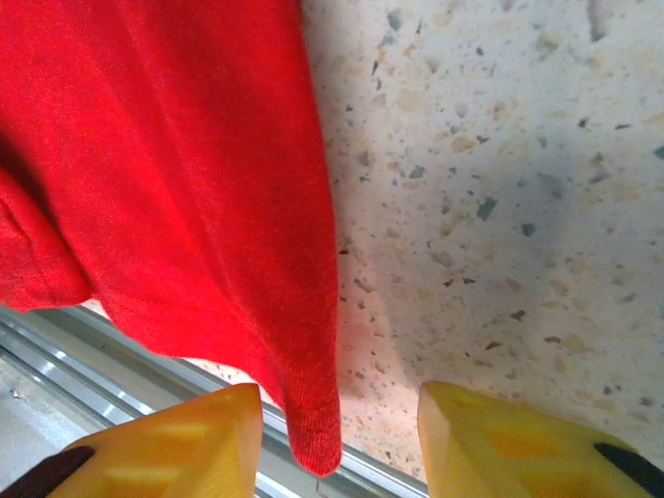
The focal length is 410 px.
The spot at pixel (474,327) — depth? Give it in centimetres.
about 7.8 centimetres
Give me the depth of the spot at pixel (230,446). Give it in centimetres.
about 7.0 centimetres
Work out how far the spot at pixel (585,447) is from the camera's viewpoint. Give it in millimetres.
about 62 millimetres
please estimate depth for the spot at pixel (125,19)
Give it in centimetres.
about 7.5 centimetres
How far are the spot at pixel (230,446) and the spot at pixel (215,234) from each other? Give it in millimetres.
about 41 millimetres
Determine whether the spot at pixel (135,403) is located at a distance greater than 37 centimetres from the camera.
no
